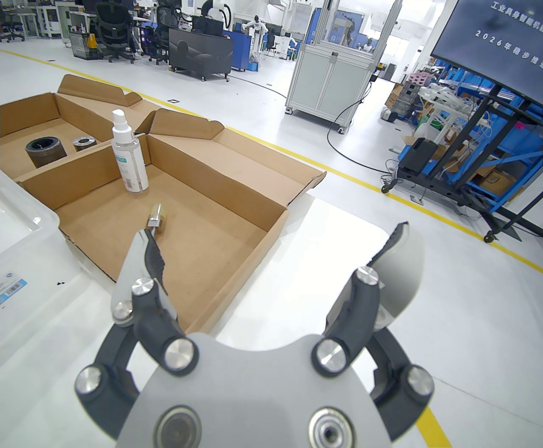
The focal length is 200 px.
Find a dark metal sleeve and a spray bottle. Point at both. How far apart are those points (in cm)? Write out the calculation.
Dark metal sleeve: at (43, 151), depth ≈ 31.0 cm
Spray bottle: at (129, 158), depth ≈ 32.7 cm
Offset in the image plane ≈ 14.2 cm
Depth offset = 32.7 - 31.0 = 1.7 cm
Straight-line distance = √(offset in the image plane² + depth offset²) = √(14.2² + 1.7²) = 14.3 cm
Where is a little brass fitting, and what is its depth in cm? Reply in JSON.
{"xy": [155, 216], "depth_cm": 32.5}
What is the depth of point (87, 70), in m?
2.631
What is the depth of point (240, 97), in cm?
297.9
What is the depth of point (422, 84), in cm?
263.4
